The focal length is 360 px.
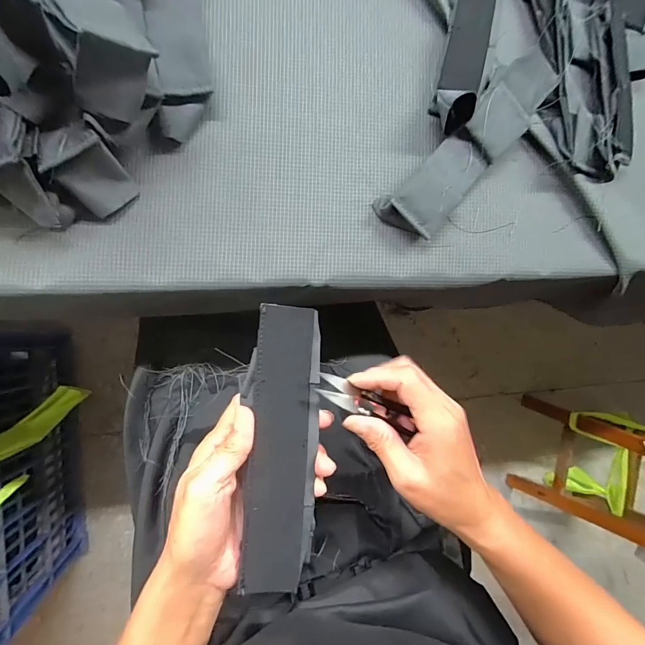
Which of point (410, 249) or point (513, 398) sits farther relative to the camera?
point (513, 398)

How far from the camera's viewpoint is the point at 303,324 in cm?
24.9

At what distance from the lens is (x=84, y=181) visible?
0.259m

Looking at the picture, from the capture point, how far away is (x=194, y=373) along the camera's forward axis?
38.9 cm

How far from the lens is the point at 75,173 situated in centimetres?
25.4

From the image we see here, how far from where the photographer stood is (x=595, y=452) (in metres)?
1.105

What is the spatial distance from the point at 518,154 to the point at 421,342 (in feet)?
2.916

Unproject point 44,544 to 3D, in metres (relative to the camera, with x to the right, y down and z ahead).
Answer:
(-0.659, 0.526, 0.844)

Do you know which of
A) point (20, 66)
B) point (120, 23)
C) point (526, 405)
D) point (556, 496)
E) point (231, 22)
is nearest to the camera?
point (20, 66)

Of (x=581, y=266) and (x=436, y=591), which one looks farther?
(x=581, y=266)

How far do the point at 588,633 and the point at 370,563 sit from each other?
144 mm

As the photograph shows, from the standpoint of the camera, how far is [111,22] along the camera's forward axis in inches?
8.88

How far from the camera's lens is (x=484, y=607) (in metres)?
0.275

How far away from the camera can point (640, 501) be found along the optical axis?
3.780ft

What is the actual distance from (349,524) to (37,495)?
2.949ft

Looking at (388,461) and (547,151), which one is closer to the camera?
(388,461)

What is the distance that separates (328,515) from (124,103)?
13.66 inches

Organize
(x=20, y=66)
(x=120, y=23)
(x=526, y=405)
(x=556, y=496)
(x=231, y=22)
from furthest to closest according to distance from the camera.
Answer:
(x=526, y=405) → (x=556, y=496) → (x=231, y=22) → (x=120, y=23) → (x=20, y=66)

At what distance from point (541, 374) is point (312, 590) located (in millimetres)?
1142

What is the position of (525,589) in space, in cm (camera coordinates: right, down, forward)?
(13.8, 18.2, 24.2)

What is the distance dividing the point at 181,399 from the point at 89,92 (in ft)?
0.892

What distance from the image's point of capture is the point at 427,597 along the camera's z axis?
0.773 ft

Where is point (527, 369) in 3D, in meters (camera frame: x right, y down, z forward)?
(0.670, 0.154, 1.165)
